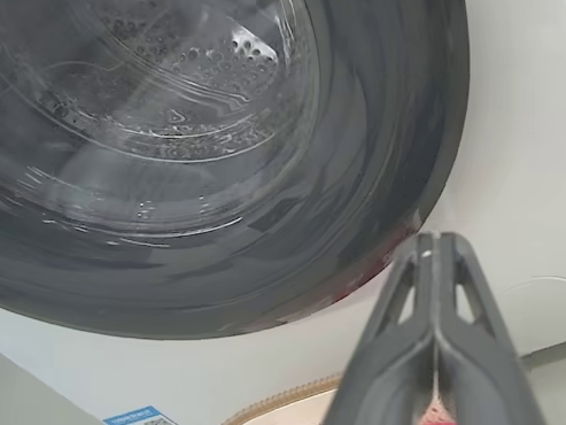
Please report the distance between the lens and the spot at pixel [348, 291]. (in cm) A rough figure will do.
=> About 50cm
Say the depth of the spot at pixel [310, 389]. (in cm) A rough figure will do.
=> About 54cm
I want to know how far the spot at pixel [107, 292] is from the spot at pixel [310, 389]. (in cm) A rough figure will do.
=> About 20cm
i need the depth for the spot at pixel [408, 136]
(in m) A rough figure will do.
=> About 0.41m
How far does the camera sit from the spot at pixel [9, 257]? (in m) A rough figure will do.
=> About 0.55m
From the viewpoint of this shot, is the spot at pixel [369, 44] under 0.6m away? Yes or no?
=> Yes
